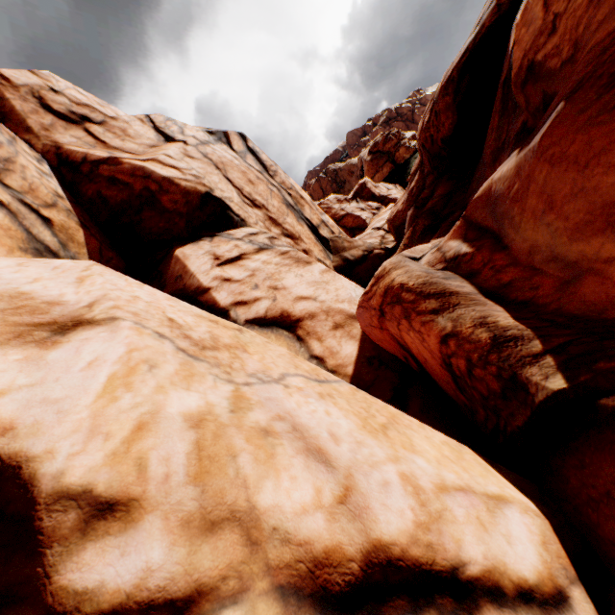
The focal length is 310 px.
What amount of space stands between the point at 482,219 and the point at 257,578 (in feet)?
20.1

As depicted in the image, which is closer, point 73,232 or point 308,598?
point 308,598

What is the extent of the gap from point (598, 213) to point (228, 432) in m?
4.63

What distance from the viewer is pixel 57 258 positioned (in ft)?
28.9

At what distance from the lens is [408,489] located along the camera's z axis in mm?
2865

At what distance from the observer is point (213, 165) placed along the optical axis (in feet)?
47.7

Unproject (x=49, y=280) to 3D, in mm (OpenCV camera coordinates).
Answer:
(-3959, -420, 4719)

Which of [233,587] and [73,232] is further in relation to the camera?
[73,232]

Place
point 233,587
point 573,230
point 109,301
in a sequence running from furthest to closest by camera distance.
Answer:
1. point 109,301
2. point 573,230
3. point 233,587

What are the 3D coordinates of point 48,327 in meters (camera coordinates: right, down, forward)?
(-3.29, 0.25, 3.91)

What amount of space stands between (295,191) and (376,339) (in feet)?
51.8

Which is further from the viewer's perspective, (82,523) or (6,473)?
(6,473)

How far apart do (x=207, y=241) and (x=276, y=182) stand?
9419mm

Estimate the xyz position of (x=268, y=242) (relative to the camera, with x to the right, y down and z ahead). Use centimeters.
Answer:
(-151, -252, 1193)

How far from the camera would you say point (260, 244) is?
11.8 meters

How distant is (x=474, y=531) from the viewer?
2697 millimetres

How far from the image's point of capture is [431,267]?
21.0 feet

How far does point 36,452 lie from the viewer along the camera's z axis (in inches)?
101

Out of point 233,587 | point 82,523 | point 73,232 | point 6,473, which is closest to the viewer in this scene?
point 233,587

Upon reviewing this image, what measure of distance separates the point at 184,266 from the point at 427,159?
1111 cm

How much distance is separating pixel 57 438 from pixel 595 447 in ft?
15.4

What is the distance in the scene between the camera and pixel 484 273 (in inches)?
210

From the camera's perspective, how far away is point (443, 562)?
243 centimetres
